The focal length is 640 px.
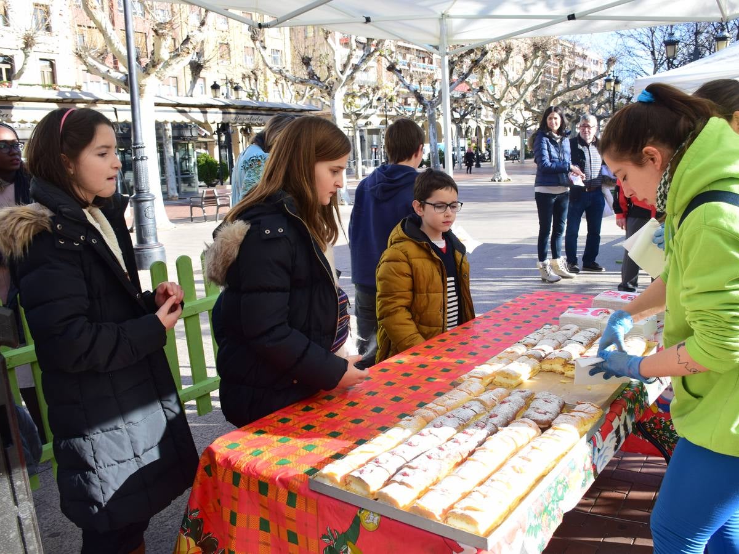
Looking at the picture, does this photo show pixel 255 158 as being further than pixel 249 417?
Yes

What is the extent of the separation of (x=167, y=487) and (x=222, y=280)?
28.2 inches

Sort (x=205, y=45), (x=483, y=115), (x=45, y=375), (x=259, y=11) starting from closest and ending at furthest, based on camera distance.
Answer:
1. (x=45, y=375)
2. (x=259, y=11)
3. (x=205, y=45)
4. (x=483, y=115)

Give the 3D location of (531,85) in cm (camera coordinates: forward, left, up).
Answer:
(3119, -796, 945)

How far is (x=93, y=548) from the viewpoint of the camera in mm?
2102

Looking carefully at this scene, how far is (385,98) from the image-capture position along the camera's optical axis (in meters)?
35.0

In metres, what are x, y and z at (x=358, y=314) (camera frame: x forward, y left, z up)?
(4.24, 0.07, -0.25)

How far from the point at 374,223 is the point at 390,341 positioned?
114cm

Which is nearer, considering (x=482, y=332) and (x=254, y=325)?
(x=254, y=325)

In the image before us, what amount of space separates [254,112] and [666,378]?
49.8 ft

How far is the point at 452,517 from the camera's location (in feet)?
4.59

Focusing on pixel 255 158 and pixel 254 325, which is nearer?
pixel 254 325

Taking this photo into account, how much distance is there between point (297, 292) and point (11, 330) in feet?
3.79

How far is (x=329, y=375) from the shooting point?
2186 mm

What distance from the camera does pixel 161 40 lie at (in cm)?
1447

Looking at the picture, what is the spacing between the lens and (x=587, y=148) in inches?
299

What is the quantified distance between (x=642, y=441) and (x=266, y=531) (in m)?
2.31

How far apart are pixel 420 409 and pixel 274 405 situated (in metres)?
0.54

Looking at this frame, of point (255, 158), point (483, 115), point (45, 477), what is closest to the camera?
point (45, 477)

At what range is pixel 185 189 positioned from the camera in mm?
30222

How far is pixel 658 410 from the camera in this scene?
3.01 metres

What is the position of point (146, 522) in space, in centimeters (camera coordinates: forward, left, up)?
(218, 76, -83)

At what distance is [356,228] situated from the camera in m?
4.33
